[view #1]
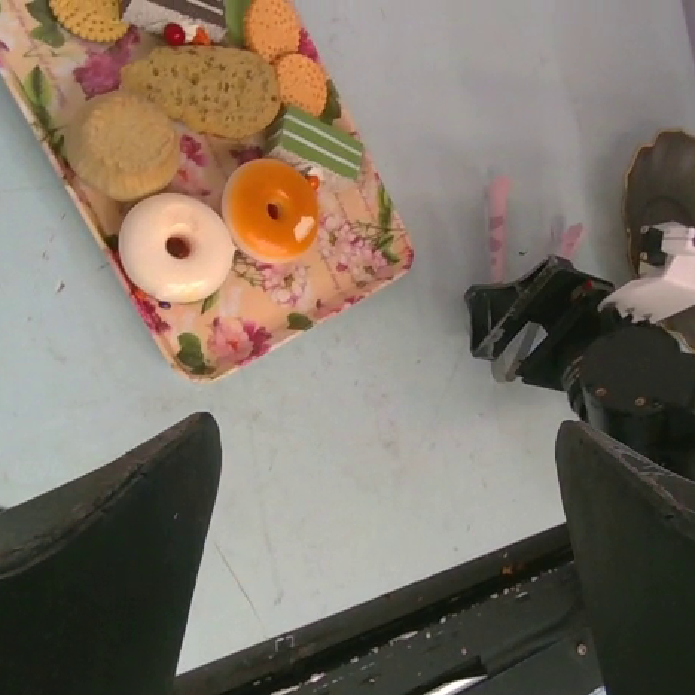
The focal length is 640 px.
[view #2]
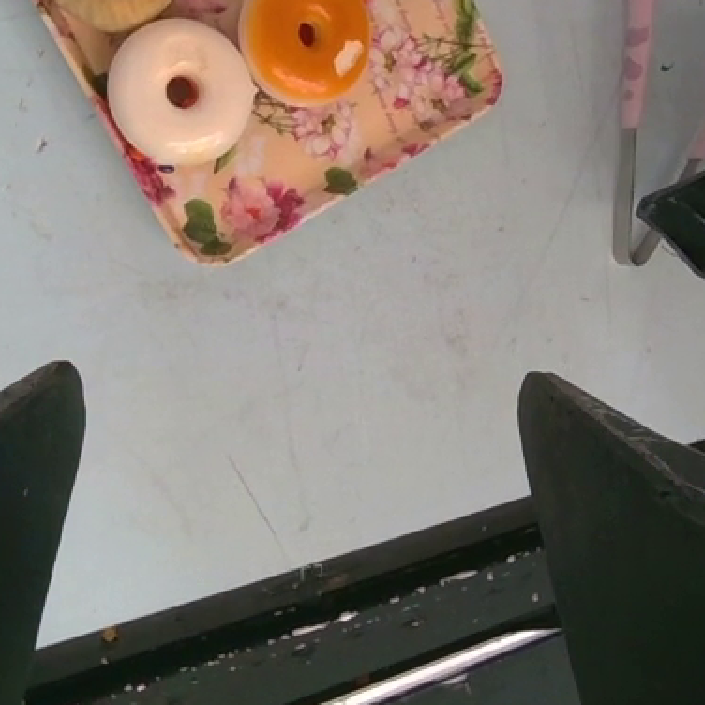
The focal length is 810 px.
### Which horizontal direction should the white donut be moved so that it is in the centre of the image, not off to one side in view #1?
right

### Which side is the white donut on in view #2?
left

